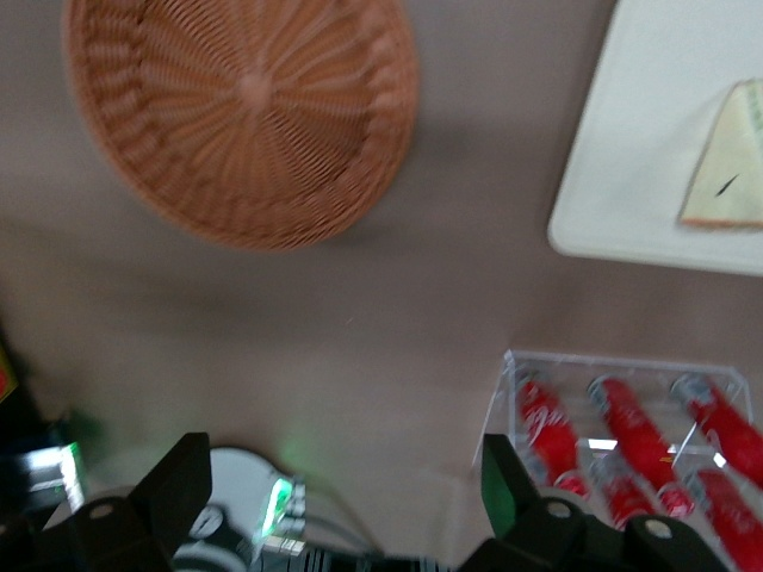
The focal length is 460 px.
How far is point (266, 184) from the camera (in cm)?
47.6
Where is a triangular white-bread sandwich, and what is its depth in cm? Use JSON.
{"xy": [724, 197], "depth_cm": 48.0}
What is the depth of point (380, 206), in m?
0.498
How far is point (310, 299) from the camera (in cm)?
55.9
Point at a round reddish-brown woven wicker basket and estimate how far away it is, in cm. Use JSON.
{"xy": [255, 118], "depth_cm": 44.4}
